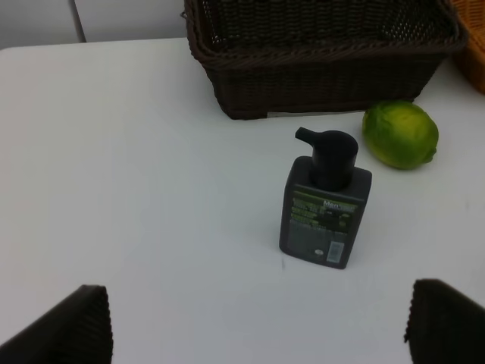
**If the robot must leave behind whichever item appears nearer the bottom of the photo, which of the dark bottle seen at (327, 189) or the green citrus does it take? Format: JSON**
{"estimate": "the green citrus"}

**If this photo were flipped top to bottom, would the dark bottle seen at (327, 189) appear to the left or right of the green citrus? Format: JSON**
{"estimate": "left"}

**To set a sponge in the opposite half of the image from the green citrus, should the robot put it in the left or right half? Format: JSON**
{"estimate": "left"}

